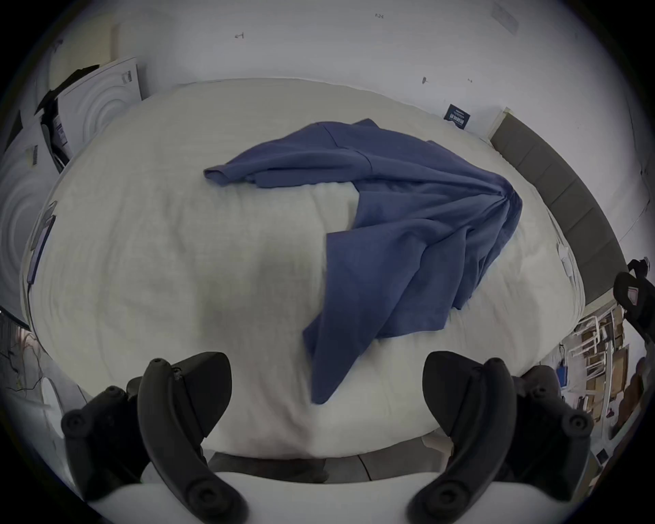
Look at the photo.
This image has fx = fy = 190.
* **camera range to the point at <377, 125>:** 370 mm
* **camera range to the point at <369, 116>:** 398 mm
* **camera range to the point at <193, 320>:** 133 mm
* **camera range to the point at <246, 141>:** 244 mm
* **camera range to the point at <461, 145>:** 504 mm
